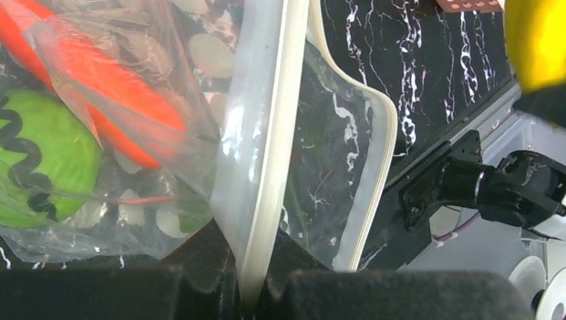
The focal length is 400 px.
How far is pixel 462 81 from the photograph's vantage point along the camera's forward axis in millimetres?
599

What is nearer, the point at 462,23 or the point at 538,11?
the point at 538,11

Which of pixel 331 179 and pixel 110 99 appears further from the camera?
pixel 331 179

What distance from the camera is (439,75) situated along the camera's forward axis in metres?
0.56

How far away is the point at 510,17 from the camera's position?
300 millimetres

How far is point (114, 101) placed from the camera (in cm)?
22.1

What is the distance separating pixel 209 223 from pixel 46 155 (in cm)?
17.4

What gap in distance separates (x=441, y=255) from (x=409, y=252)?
9.4 centimetres

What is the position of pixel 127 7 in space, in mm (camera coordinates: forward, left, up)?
(267, 110, 108)

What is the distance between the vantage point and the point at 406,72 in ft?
1.68

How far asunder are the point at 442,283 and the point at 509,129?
78.1 centimetres

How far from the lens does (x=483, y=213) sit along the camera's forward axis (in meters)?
0.53

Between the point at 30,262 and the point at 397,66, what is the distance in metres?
0.44

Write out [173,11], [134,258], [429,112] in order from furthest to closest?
[429,112], [134,258], [173,11]

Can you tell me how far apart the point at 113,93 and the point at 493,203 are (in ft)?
1.53

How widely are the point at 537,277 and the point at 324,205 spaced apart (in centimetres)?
66.7

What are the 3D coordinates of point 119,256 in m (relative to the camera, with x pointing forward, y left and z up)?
(0.313, 0.134, -0.079)

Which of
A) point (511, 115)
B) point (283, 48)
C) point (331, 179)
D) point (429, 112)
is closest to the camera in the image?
point (283, 48)

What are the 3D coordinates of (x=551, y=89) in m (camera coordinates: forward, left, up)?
(0.301, -0.196, 0.052)

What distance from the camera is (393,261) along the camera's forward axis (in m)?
0.56

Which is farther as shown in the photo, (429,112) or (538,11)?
(429,112)

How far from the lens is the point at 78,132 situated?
234 millimetres

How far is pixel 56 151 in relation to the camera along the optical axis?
0.754 feet
